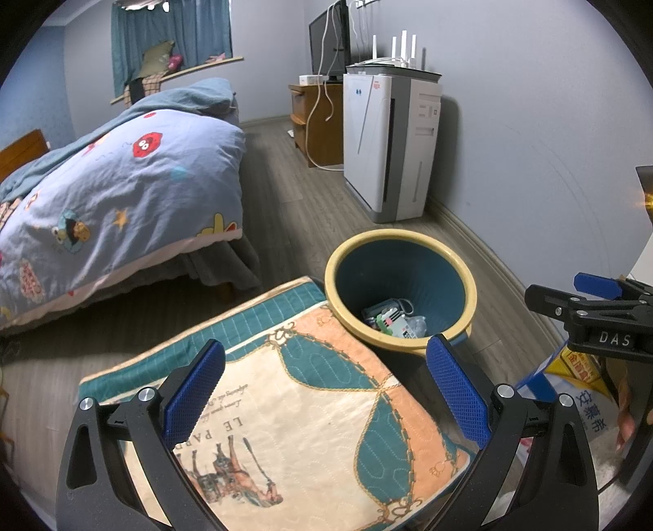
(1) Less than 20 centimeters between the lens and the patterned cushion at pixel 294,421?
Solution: no
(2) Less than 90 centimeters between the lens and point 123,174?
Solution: yes
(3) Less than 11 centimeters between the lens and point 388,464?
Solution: no
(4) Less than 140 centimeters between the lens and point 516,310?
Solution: yes
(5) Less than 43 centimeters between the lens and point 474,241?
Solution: no
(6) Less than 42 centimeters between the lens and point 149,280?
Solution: no
